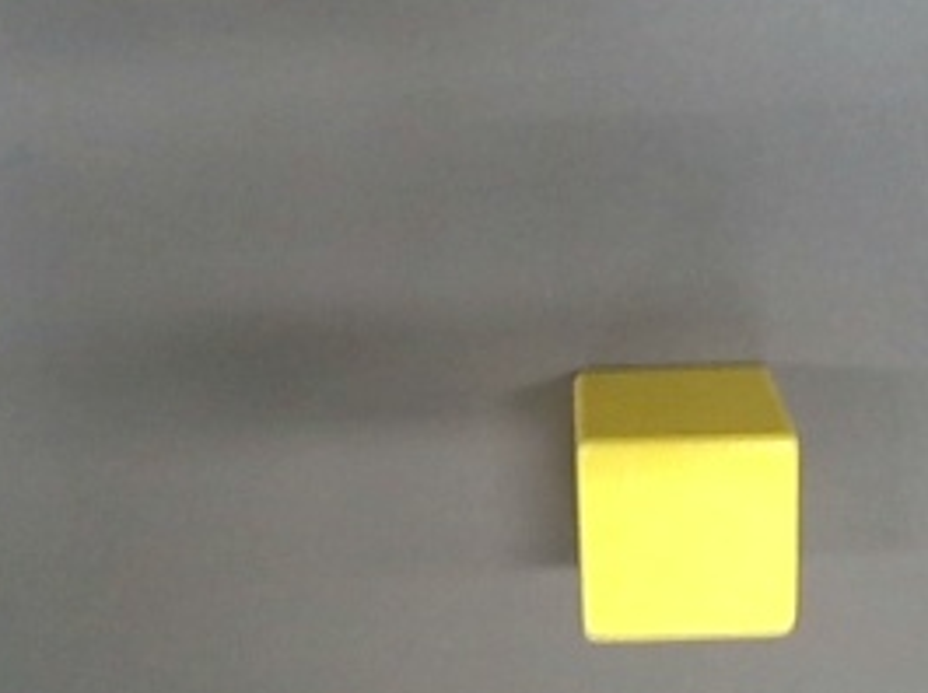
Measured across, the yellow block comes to 5 centimeters.
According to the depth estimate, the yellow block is 30 centimeters from the camera.
